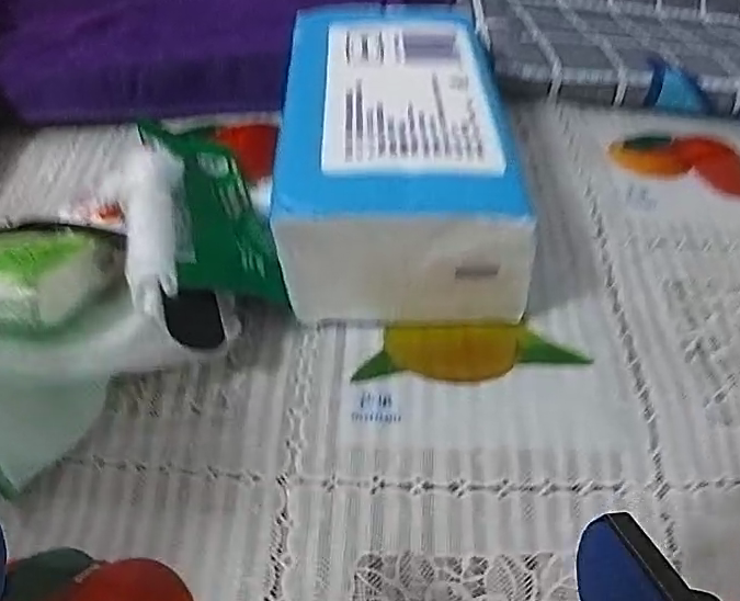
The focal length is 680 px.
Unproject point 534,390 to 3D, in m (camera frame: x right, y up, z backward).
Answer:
(0.059, -0.031, -0.233)

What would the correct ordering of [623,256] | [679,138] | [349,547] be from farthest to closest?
1. [679,138]
2. [623,256]
3. [349,547]

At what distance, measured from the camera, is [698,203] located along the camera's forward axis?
30.4 cm

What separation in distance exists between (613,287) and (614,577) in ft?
0.623

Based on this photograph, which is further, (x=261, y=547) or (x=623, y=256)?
(x=623, y=256)

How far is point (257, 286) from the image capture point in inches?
9.80

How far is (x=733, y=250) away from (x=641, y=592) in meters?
0.246

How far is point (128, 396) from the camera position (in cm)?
23.3

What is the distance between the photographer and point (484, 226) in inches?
8.65

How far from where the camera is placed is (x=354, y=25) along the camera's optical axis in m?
0.302

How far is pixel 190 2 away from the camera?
462mm

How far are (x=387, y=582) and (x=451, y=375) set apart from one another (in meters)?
0.079

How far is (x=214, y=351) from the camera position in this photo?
0.726 ft

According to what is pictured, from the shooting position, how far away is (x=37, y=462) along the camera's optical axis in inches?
8.04

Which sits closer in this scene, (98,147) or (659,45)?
(98,147)

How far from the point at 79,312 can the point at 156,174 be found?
0.198ft

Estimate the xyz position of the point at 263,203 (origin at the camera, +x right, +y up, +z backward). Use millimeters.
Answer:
(-48, 45, -305)

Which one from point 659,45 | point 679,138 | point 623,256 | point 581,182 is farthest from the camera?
point 659,45

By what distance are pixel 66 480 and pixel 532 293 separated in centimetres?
19.0

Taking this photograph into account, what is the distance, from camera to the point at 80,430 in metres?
0.216

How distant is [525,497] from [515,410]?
3.3 cm

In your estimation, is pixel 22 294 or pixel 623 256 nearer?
pixel 22 294

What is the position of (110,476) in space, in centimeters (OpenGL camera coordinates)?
(-8.7, -6.0, -21.2)
